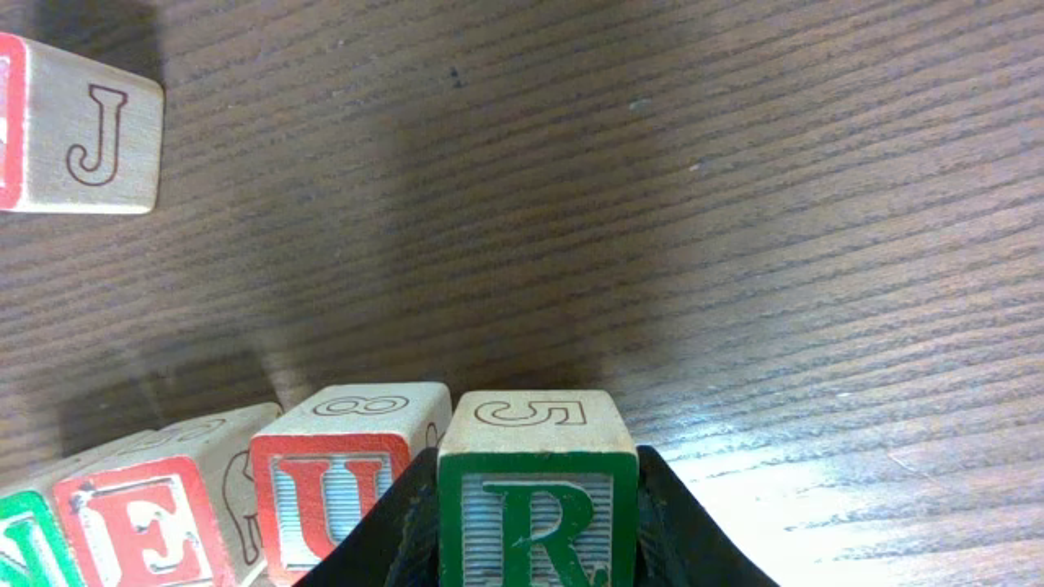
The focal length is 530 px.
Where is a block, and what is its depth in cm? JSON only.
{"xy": [539, 455], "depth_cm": 7.5}
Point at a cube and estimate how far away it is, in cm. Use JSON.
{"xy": [338, 447], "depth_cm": 9.0}
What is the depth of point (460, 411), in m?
0.092
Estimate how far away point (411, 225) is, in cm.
11.7
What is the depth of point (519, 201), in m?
0.114
